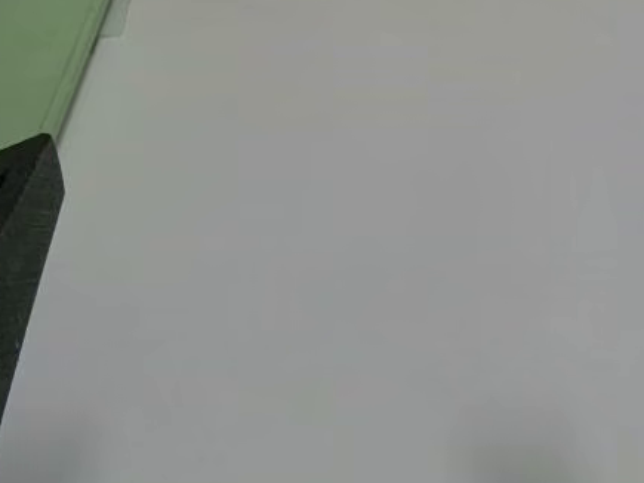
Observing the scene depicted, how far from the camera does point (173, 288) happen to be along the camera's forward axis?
0.251 meters

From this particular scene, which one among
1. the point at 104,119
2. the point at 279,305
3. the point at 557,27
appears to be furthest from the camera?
the point at 557,27

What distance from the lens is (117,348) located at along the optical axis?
0.237 meters

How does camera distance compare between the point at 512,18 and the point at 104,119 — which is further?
the point at 512,18

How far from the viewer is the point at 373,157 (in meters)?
0.287

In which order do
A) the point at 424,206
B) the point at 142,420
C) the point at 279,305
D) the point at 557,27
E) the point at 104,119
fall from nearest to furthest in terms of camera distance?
the point at 142,420 < the point at 279,305 < the point at 424,206 < the point at 104,119 < the point at 557,27

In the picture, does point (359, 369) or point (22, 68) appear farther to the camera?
point (22, 68)

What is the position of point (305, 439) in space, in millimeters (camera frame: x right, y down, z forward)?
(-4, 44, 218)

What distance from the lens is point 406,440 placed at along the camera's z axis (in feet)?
0.709

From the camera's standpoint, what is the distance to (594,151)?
285 millimetres

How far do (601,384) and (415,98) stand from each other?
0.119m

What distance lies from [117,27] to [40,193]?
243mm

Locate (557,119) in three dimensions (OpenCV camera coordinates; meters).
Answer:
(0.073, -0.038, 0.297)

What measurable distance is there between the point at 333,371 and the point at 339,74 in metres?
0.122

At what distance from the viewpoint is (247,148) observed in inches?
11.44

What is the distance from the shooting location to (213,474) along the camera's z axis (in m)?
0.211

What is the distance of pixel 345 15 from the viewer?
0.343 m

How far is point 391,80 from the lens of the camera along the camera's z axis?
0.314 metres

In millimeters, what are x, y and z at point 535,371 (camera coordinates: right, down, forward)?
(51, 31, 229)

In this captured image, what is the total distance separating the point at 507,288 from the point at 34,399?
0.119m

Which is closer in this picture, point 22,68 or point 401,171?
point 401,171

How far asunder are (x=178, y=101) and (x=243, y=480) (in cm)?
14.1

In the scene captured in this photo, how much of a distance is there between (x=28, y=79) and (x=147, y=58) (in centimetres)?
3.9
